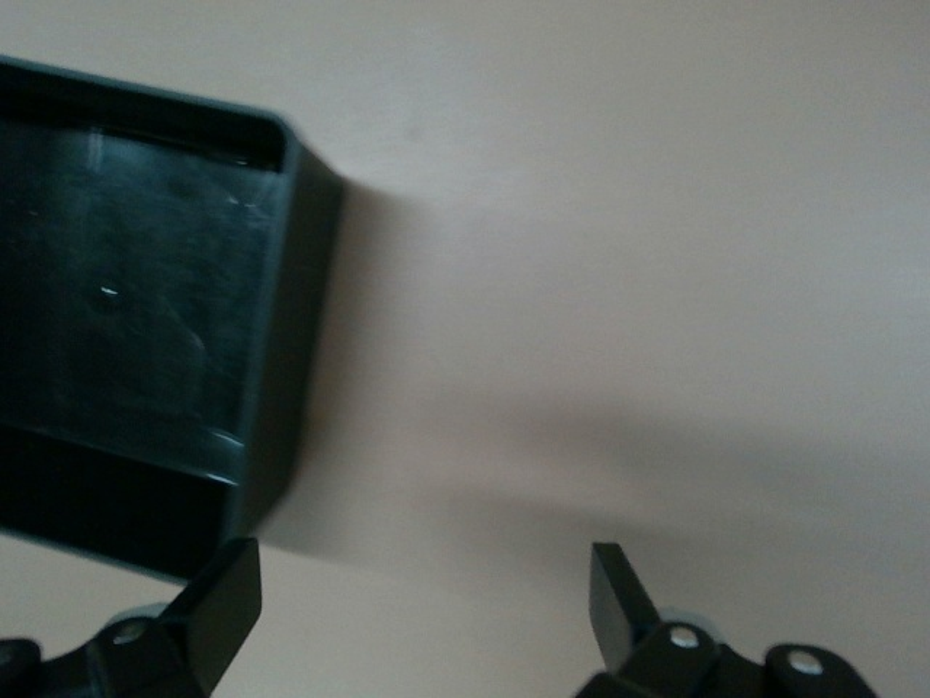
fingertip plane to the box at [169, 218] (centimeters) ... 21.7
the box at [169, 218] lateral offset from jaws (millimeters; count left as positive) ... 182
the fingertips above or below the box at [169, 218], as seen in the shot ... below
